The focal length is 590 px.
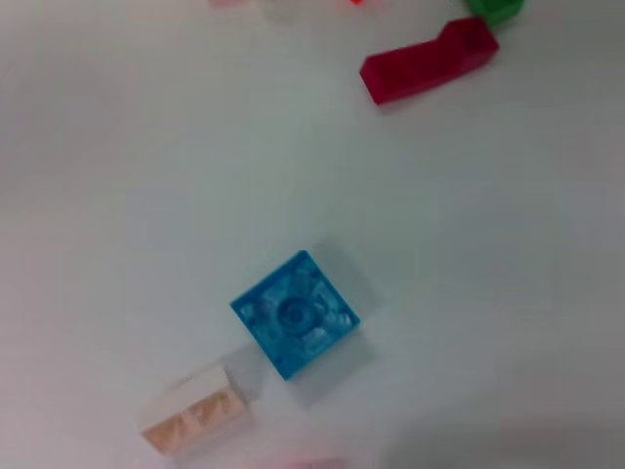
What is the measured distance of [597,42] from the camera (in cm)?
22.3

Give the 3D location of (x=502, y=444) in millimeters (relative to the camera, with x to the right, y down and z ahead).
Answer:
(58, 65, 187)

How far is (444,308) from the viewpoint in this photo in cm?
19.9

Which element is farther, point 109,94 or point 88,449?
point 109,94

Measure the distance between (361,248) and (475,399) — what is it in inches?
2.41

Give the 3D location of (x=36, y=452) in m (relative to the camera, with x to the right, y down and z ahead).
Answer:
(-0.090, 0.068, 0.190)

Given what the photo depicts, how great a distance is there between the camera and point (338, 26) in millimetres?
228

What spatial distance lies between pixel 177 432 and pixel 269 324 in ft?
0.141

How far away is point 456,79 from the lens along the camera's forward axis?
221 millimetres

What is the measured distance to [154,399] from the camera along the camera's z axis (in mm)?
193

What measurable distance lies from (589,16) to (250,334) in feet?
0.569

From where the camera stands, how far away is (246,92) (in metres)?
0.222

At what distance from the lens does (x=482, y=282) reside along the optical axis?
20.1 centimetres

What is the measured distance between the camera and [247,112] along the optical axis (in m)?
0.220

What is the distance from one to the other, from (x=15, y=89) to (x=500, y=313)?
19.5cm

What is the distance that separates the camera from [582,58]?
0.728 feet

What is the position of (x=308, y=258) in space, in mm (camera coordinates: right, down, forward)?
(-3, 7, 195)

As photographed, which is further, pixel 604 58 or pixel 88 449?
pixel 604 58

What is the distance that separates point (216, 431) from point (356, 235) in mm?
79

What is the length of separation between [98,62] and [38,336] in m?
0.104
